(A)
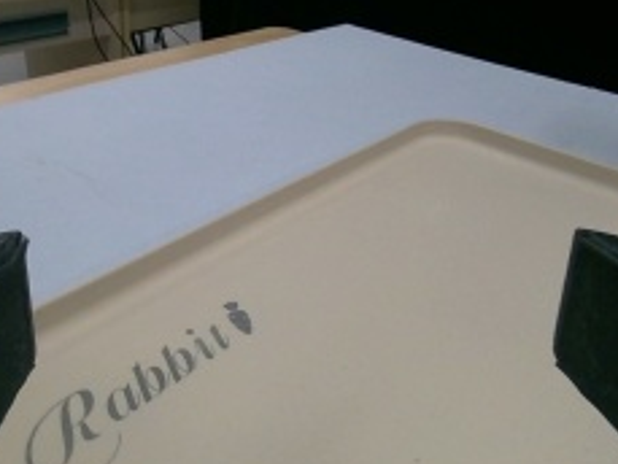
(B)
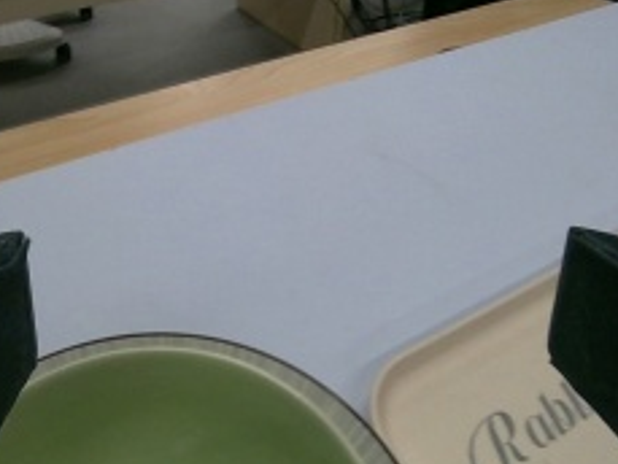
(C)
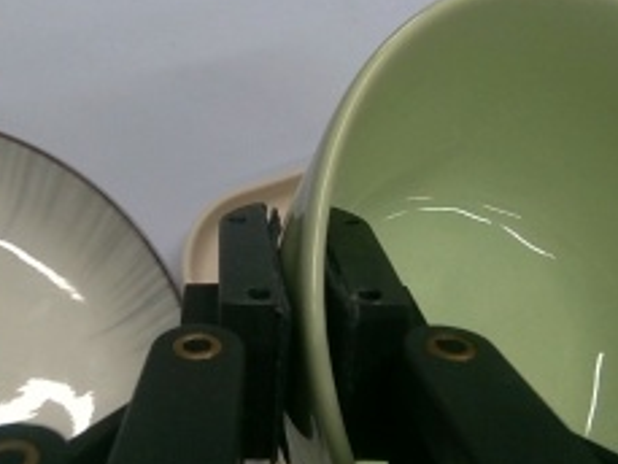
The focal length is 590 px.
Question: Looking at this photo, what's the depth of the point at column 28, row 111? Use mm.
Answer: 205

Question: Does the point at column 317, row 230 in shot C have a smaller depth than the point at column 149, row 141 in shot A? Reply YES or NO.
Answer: YES

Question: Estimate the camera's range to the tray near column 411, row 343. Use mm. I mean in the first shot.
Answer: 234

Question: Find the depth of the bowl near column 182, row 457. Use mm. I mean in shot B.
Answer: 191

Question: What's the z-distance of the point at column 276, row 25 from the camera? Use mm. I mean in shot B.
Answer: 1850

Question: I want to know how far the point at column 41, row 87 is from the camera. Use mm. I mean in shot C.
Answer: 212

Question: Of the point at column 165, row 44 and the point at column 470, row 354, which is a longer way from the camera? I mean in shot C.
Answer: point at column 165, row 44

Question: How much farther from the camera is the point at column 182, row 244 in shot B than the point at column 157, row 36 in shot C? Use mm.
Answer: 64

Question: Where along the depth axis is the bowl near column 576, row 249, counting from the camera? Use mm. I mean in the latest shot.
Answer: 143

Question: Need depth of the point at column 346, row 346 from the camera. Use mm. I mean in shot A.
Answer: 228

